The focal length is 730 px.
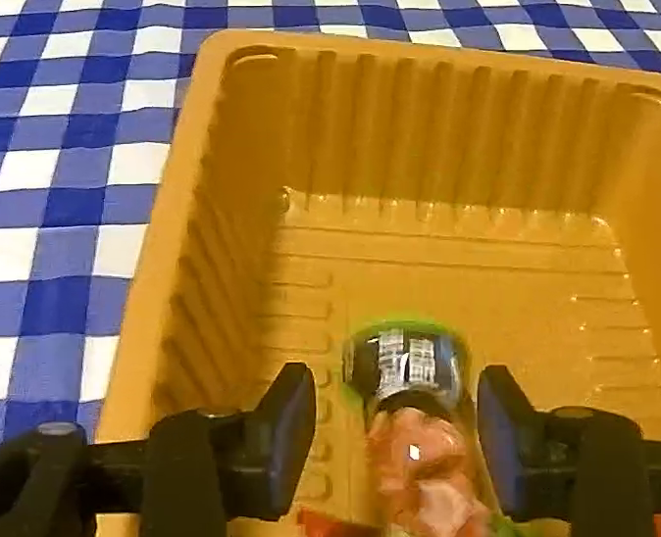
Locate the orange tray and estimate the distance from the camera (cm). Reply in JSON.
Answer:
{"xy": [263, 132], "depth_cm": 29.9}

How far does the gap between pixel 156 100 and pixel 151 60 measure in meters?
0.039

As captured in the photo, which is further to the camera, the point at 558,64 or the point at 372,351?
the point at 558,64

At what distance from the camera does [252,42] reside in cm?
28.4

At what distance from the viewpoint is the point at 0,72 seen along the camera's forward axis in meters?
0.375

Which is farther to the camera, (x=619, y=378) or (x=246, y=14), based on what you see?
(x=246, y=14)

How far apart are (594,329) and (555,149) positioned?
0.083 m

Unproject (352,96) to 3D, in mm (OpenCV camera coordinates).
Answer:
(9, -71, 295)

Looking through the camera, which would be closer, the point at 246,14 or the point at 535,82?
the point at 535,82

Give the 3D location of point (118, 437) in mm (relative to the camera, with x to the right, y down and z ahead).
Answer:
(-50, 40, 164)

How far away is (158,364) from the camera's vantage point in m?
0.180

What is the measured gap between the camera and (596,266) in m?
0.303

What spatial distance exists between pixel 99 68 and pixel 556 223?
255mm

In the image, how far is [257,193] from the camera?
0.958 feet

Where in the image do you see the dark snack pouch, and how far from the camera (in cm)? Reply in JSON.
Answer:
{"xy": [417, 436], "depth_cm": 21.4}

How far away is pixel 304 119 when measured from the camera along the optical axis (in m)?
0.301

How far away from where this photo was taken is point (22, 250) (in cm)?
28.7

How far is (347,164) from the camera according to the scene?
0.312m

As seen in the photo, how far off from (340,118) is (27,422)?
173mm
